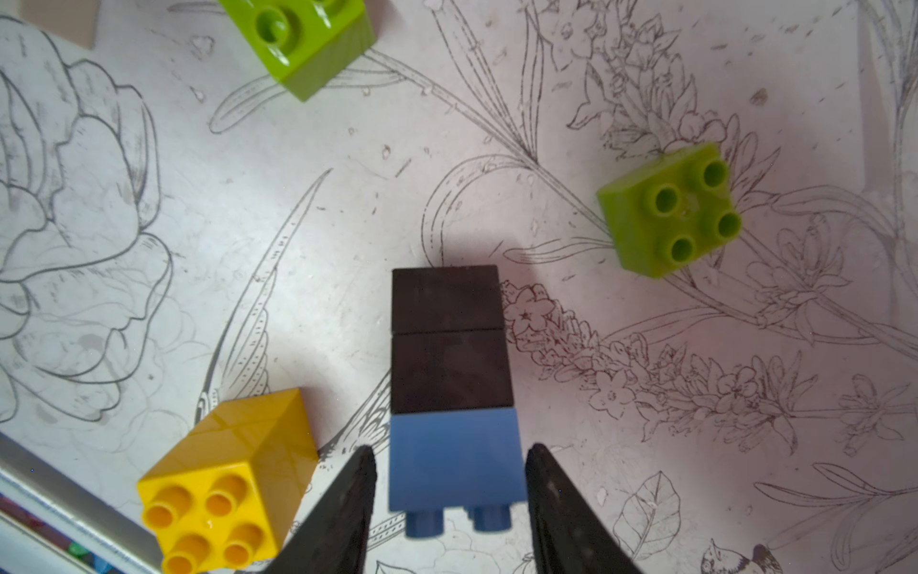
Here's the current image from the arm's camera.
### To push the yellow brick near [224, 487] off the nearer of the photo's left and right edges, which side of it do I poke, right or left?
right

### If the started giraffe near [449, 342] tows the yellow brick near [224, 487] behind it, which way is the pair heading in the image, right or left?
right

